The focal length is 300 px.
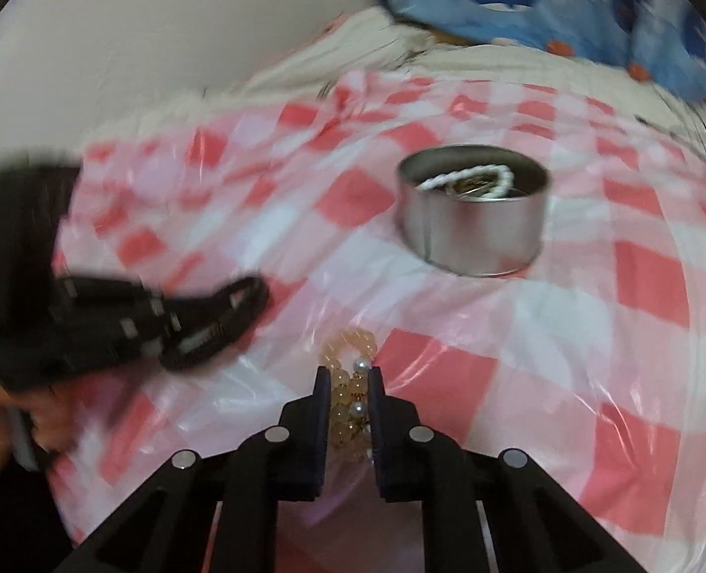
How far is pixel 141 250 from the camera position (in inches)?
10.78

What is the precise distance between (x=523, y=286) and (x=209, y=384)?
0.566 feet

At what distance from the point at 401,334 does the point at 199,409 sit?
0.361ft

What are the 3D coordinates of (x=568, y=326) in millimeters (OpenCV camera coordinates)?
(105, 18, 119)

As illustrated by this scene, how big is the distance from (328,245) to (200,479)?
0.517 feet

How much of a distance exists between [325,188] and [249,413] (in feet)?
0.552

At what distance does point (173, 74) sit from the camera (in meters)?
0.577

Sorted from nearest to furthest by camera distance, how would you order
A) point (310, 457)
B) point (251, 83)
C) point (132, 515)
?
point (132, 515)
point (310, 457)
point (251, 83)

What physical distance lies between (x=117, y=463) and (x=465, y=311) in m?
0.213

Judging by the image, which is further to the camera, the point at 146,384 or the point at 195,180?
the point at 195,180

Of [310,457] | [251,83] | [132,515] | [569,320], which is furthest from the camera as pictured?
[251,83]

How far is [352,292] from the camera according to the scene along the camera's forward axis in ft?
0.565

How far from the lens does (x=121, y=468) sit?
0.109 metres

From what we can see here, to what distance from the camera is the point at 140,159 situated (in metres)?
0.335

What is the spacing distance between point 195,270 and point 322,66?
60.6 centimetres

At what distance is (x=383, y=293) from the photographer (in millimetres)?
169

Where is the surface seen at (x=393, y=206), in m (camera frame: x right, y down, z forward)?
(0.031, -0.061, 0.224)

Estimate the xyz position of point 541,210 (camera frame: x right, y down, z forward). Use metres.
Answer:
(0.104, -0.044, 0.141)

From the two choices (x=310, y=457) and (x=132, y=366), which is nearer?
(x=310, y=457)

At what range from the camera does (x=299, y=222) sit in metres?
0.212

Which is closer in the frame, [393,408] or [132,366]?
[393,408]

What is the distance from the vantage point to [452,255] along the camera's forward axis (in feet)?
0.543

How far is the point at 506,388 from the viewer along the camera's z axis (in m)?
0.112
